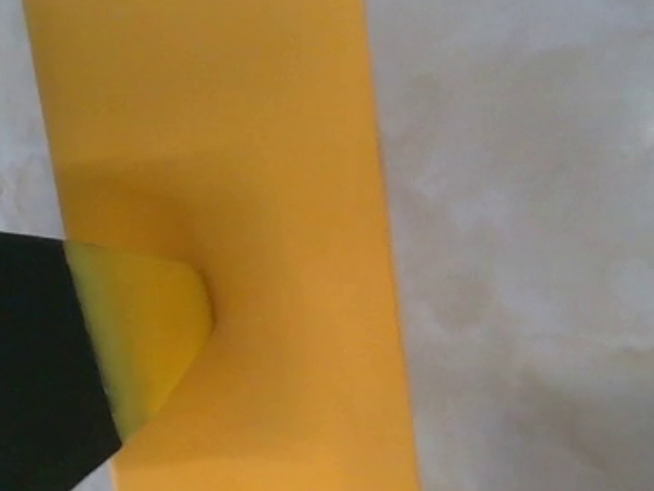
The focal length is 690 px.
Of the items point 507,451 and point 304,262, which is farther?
point 304,262

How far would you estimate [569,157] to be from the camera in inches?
3.45

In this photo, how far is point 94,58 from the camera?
18.2 centimetres

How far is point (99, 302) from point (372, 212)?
4.8 centimetres

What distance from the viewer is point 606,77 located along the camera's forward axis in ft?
0.271

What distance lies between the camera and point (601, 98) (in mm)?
83

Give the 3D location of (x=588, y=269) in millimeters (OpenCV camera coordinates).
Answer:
(34, 3, 88)

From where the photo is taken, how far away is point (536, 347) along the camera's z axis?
0.096 metres

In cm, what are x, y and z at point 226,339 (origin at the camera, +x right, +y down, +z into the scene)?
(-2.3, 2.2, 15.9)

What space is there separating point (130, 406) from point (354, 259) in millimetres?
47

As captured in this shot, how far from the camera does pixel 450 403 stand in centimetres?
11.1

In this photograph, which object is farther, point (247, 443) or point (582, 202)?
point (247, 443)

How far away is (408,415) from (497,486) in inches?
0.77

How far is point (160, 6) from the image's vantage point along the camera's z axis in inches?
6.05

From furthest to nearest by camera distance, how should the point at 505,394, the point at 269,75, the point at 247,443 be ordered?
the point at 247,443 → the point at 269,75 → the point at 505,394

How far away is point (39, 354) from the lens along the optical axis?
0.353 ft

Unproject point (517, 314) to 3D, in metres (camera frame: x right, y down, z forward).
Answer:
(0.028, 0.010, 0.098)

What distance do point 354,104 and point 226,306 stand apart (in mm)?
62

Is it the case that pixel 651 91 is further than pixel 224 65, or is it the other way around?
pixel 224 65

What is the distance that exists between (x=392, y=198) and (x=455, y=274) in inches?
0.65

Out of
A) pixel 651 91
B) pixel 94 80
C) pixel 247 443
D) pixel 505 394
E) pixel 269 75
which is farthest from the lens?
pixel 94 80

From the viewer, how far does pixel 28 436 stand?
0.346ft
